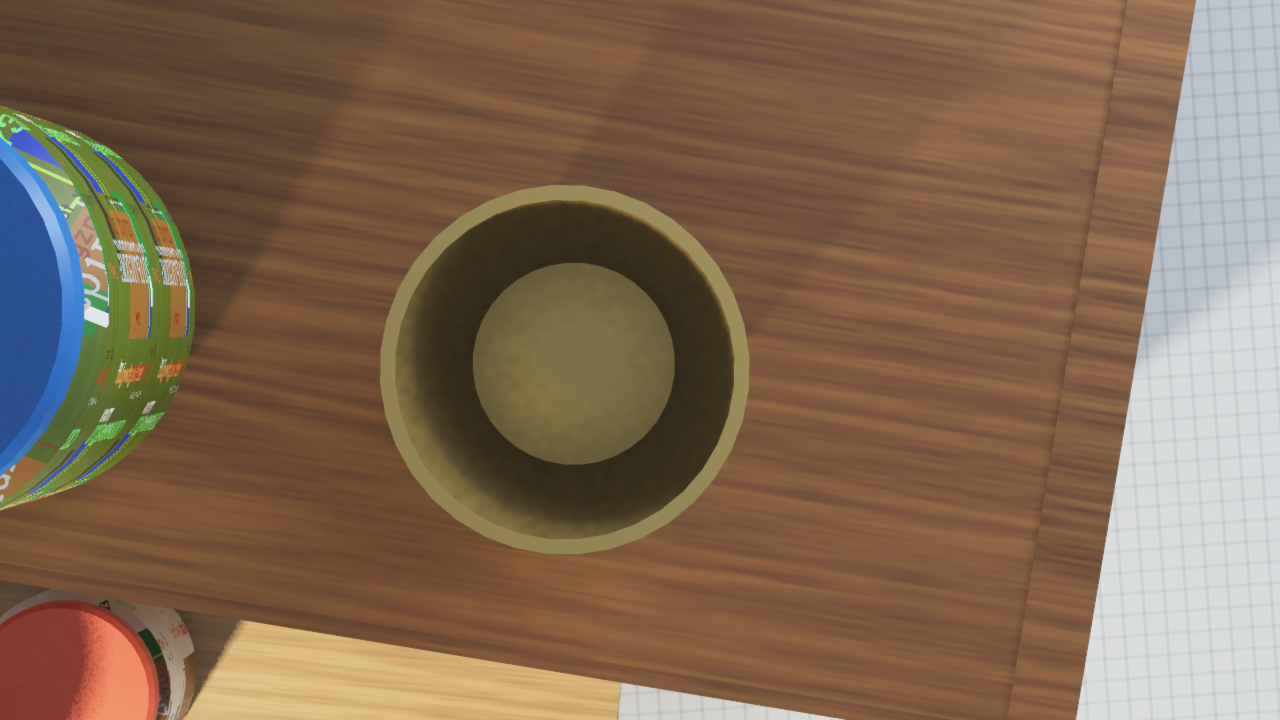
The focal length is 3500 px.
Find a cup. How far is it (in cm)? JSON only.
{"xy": [564, 369], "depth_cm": 78.6}
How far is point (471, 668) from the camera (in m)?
1.352
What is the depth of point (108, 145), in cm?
78.9
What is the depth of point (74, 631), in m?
1.250
